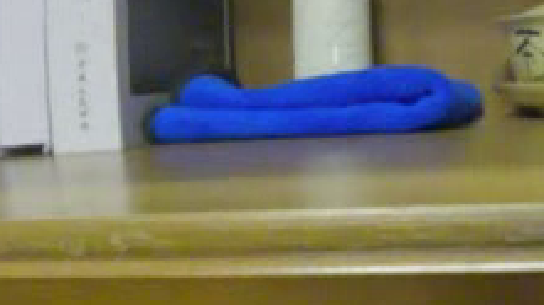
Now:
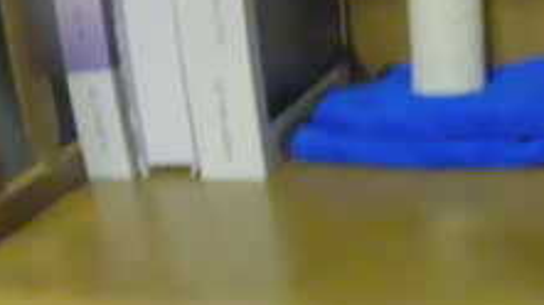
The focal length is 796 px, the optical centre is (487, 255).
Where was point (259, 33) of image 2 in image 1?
[130, 4]
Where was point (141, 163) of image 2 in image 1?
out of view
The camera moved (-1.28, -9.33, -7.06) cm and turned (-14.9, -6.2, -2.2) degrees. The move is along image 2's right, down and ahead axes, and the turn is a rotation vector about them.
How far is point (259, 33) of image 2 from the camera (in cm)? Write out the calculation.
In image 1: (130, 4)
Lens distortion: too large to triangulate
Depth by eye ~ 35.0 cm
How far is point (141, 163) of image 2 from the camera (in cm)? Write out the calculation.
In image 1: out of view, so can't triangulate
Depth by eye ~ 37.9 cm
